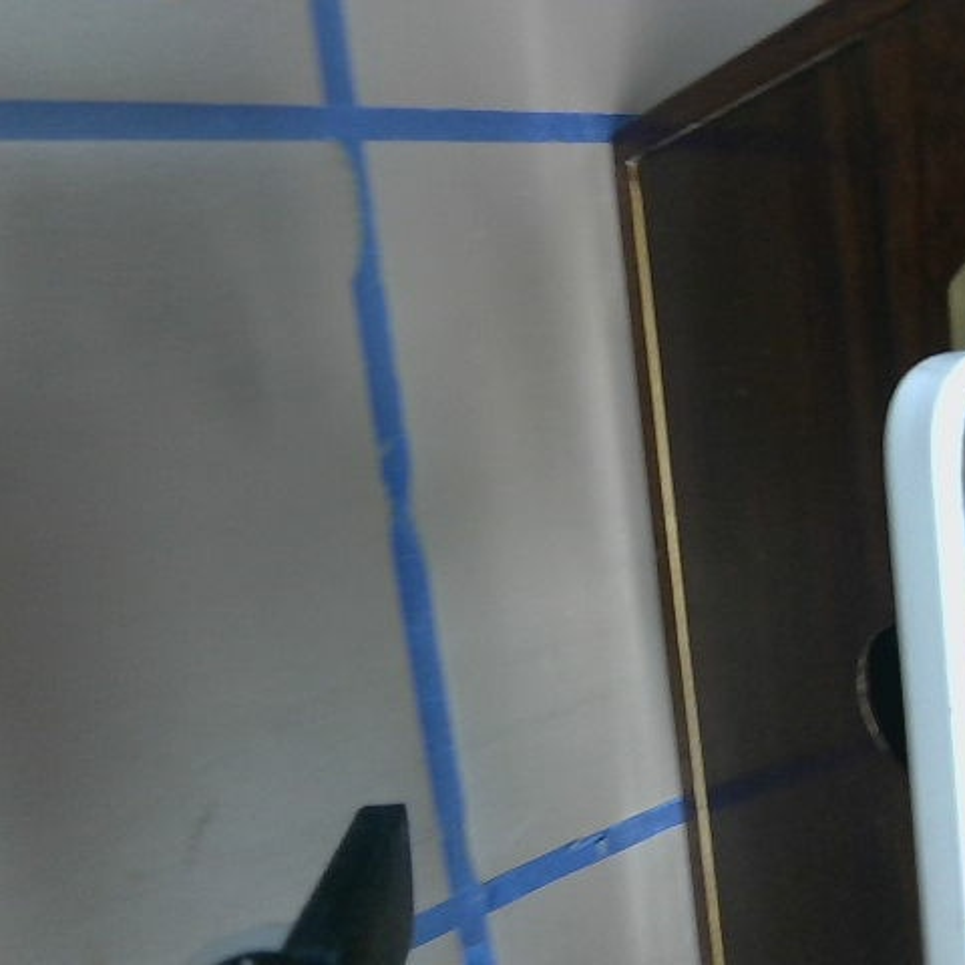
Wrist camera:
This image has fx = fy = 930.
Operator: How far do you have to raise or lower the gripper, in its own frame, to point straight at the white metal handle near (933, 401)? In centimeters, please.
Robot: 7.1 up
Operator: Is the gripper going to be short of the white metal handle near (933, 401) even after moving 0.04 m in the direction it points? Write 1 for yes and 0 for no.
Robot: 0
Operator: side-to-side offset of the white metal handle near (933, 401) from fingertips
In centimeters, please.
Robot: 4.7 to the right
